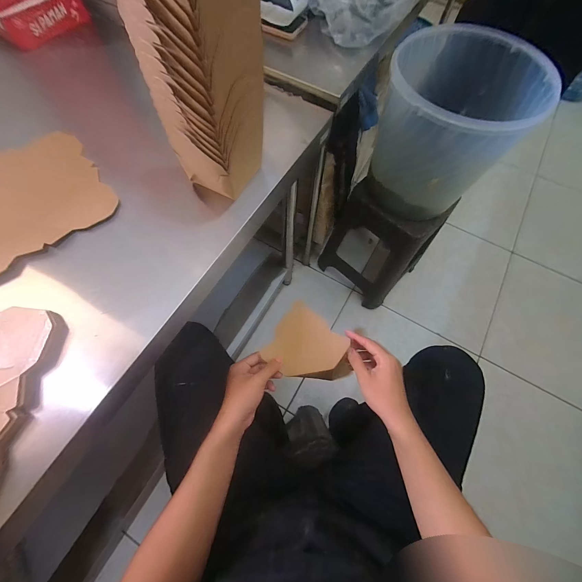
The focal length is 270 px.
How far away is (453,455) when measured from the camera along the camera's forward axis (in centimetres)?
49.0

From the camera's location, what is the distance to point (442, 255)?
4.360 ft

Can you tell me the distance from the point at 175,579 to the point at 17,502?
0.195m

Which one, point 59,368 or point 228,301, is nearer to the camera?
point 59,368

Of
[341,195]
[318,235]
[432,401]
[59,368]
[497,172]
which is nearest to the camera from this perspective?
[59,368]

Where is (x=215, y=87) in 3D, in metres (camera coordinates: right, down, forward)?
(-0.081, -0.217, 0.284)

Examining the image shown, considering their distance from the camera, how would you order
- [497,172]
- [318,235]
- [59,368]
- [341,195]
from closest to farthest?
[59,368] → [341,195] → [318,235] → [497,172]

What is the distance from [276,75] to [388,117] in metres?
0.275

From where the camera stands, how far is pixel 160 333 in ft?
1.217

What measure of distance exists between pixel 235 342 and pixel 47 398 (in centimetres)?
67.5

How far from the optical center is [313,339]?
47.4 cm

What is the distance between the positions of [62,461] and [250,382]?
0.238m

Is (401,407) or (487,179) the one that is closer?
(401,407)

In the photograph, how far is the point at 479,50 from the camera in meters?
0.656

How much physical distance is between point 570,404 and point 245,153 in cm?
144.6

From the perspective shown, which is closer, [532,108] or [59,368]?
[59,368]

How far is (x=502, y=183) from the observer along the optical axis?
1.446 m

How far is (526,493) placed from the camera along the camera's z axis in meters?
1.014

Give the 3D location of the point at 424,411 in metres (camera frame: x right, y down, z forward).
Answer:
(0.279, 0.252, 0.555)

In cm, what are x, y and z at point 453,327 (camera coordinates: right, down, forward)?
(73.1, 16.6, 119.6)

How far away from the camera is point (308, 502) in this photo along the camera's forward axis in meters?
0.399

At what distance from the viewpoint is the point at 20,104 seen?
28.52 inches

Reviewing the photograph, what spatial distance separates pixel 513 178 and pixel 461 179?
1158 mm
